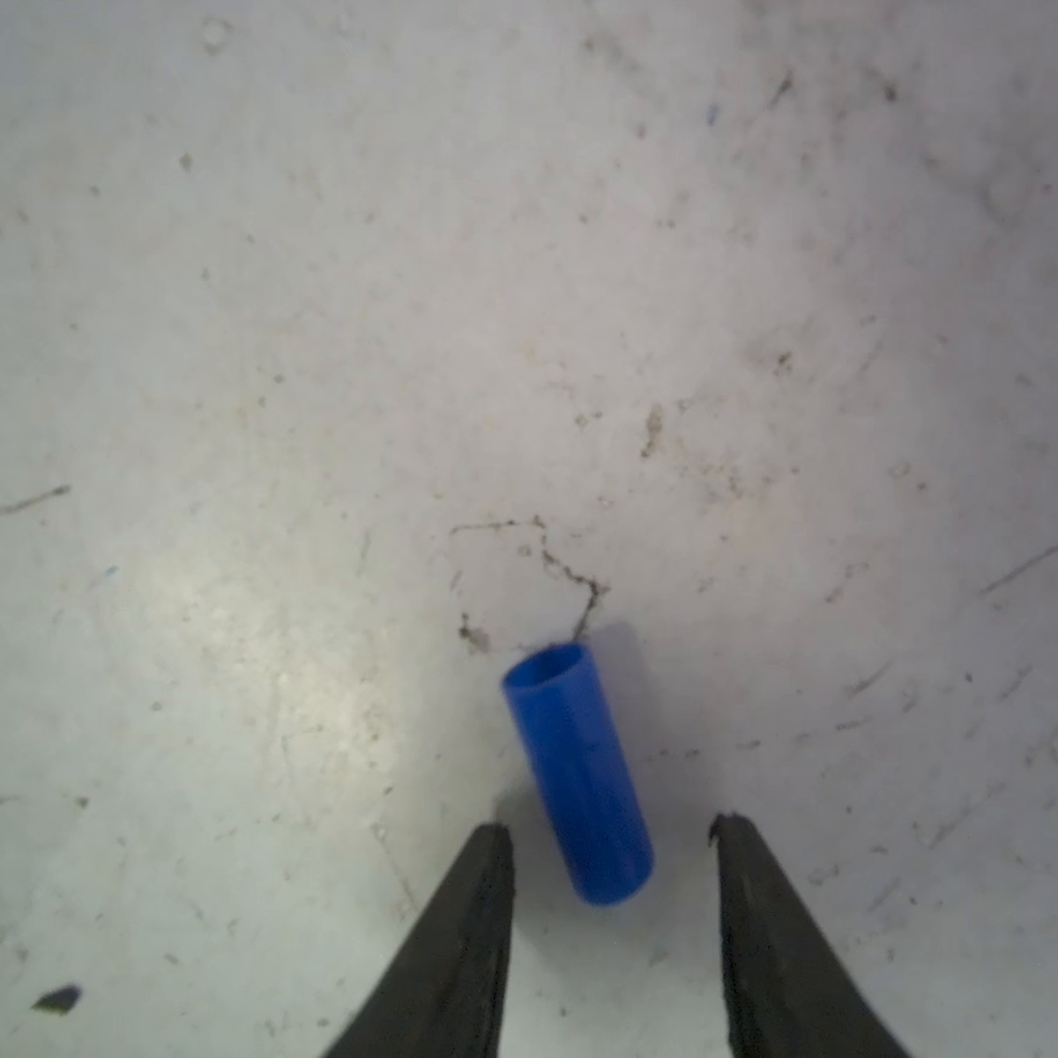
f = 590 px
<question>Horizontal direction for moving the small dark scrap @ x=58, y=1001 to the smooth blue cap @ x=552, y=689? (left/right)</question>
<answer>right</answer>
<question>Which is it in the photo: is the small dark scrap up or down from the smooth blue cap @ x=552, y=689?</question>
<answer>down</answer>
